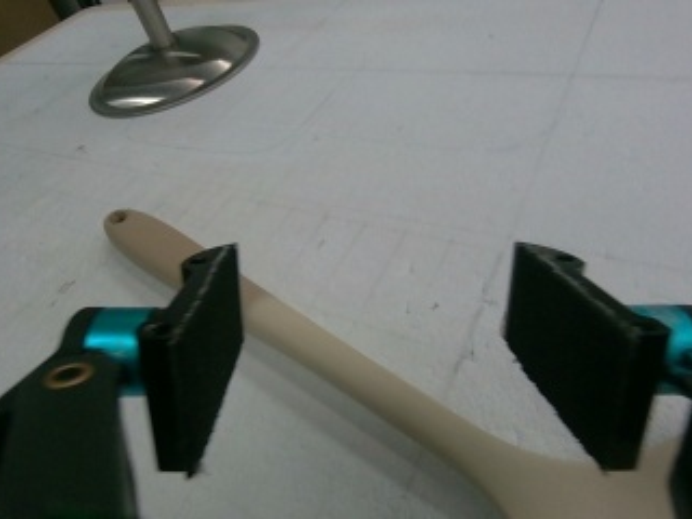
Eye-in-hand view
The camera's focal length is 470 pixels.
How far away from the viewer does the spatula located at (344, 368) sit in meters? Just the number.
0.147
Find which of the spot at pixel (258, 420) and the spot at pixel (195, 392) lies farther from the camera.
spot at pixel (258, 420)
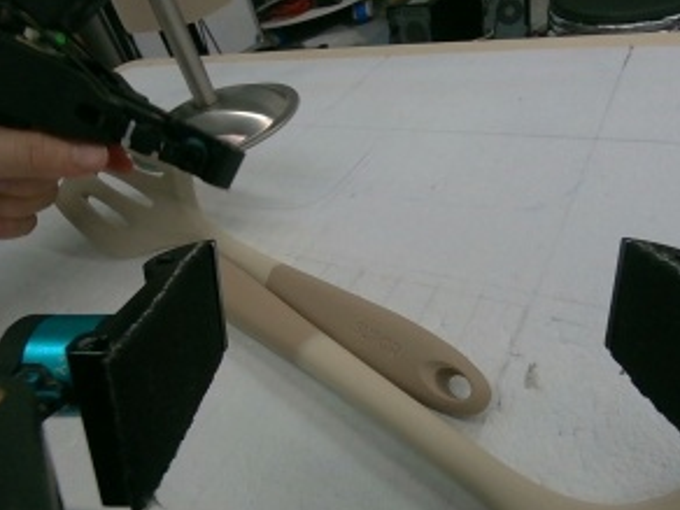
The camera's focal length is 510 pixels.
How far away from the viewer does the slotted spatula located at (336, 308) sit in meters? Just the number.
0.202
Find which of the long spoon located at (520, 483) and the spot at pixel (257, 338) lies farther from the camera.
spot at pixel (257, 338)
